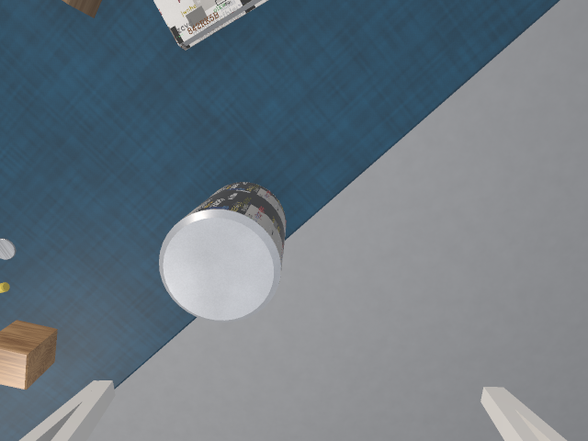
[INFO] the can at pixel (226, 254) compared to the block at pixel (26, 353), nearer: can
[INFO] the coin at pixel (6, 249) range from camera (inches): 12.4
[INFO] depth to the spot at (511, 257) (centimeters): 131.7
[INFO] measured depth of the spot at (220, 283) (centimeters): 20.5
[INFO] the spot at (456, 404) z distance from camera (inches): 59.0
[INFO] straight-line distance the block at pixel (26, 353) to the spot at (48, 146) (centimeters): 18.3
